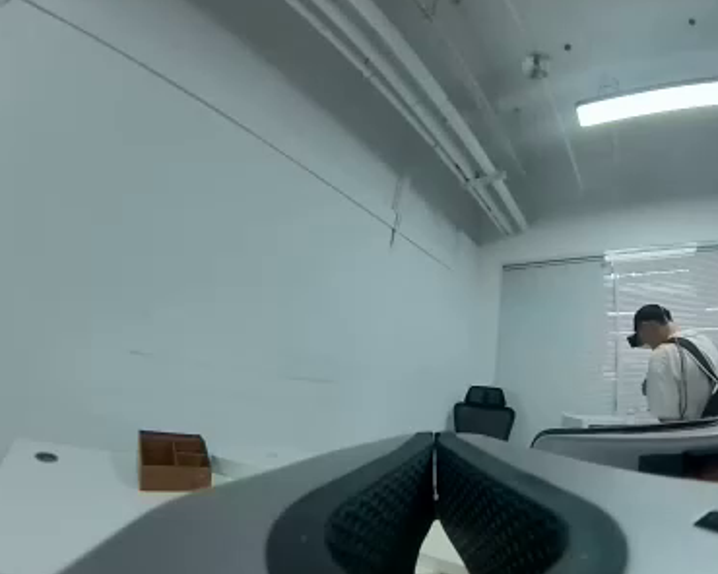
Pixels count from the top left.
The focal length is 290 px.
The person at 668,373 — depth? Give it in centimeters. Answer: Maybe 74.4 cm.
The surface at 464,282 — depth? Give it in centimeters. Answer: Maybe 272.5 cm.
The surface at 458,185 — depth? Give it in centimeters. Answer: Maybe 283.1 cm.
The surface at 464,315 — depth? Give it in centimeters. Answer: Maybe 267.6 cm.
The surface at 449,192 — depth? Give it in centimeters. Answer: Maybe 267.9 cm.
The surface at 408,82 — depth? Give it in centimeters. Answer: Maybe 155.1 cm.
